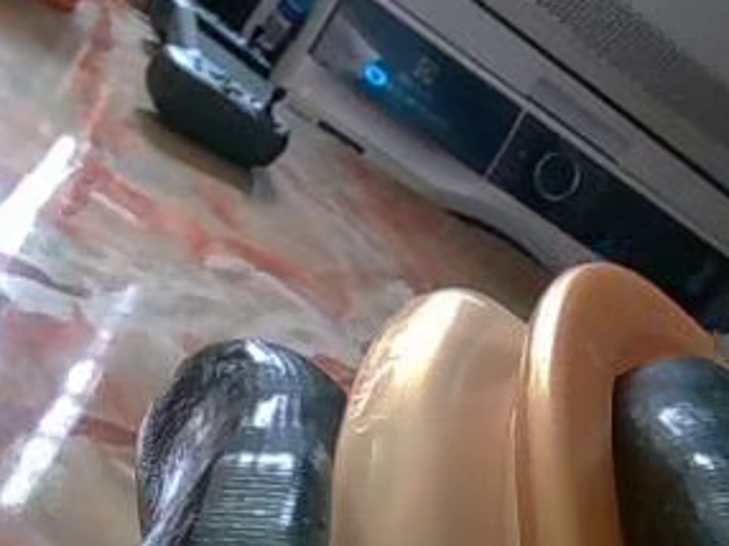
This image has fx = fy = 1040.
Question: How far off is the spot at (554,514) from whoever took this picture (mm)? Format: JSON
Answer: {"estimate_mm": 69}

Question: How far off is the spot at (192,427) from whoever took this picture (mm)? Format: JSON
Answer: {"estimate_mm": 85}

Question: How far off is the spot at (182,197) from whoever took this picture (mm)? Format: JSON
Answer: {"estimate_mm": 511}

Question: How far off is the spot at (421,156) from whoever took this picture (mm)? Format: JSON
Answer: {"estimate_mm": 1015}

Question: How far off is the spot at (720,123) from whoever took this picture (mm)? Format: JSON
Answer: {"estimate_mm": 1013}

